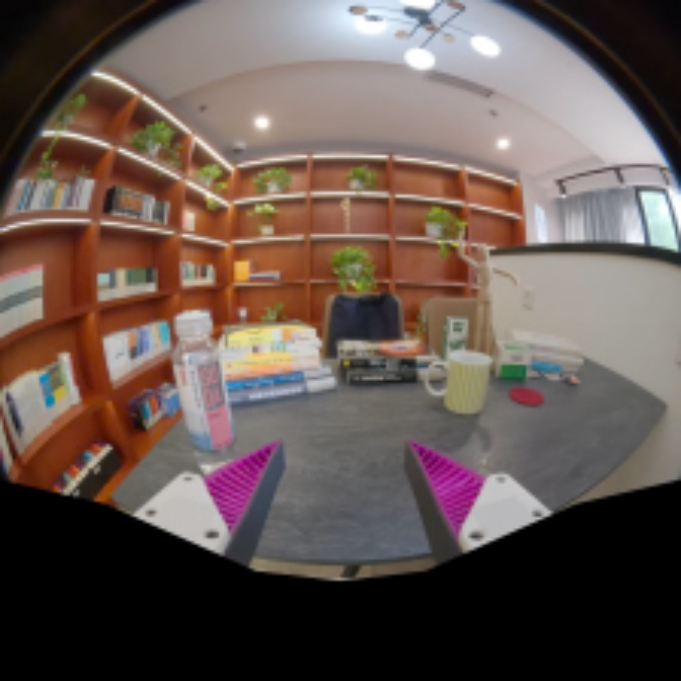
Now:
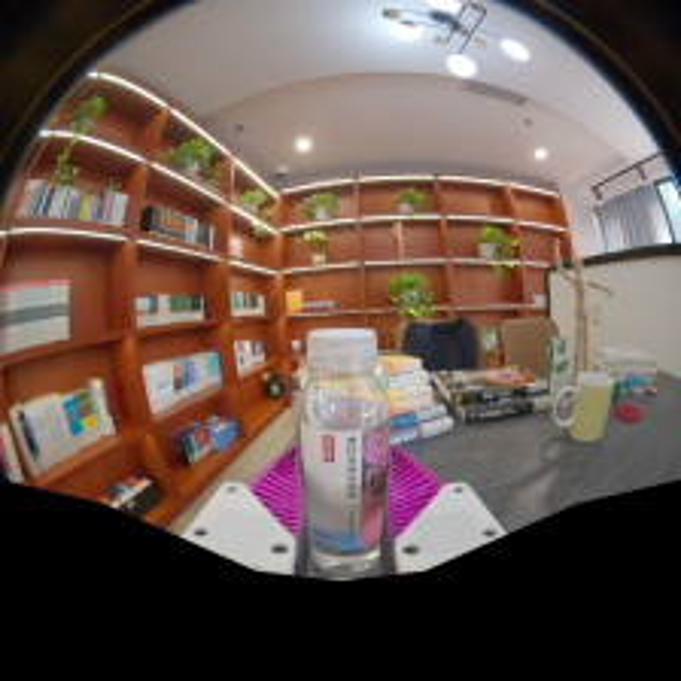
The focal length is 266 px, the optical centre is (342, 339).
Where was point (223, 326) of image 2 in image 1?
[174, 297]
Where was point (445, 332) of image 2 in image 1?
[370, 306]
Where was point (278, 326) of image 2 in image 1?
[226, 295]
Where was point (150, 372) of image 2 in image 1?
[109, 342]
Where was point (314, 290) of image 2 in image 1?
[262, 260]
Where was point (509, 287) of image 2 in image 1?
[453, 266]
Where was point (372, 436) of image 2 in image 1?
[200, 364]
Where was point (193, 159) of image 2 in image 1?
[155, 141]
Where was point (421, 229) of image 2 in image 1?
[369, 206]
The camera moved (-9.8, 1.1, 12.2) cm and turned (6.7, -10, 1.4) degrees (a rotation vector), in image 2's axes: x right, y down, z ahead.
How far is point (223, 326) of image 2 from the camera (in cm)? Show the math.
Same point in image 1: (174, 297)
Lens distortion: too large to triangulate
Estimated depth ≈ 168.7 cm
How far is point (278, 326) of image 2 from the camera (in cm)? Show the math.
Same point in image 1: (226, 295)
Lens distortion: too large to triangulate
Estimated depth ≈ 262.3 cm
